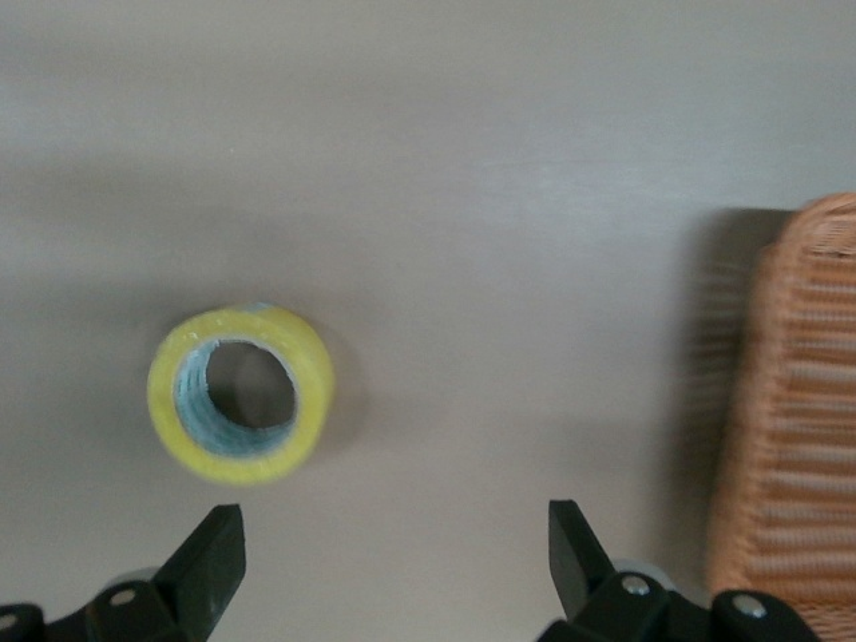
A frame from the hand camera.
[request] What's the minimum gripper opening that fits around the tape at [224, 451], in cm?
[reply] Best guess: 11.0 centimetres.
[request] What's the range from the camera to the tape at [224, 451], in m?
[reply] Depth: 0.323 metres.
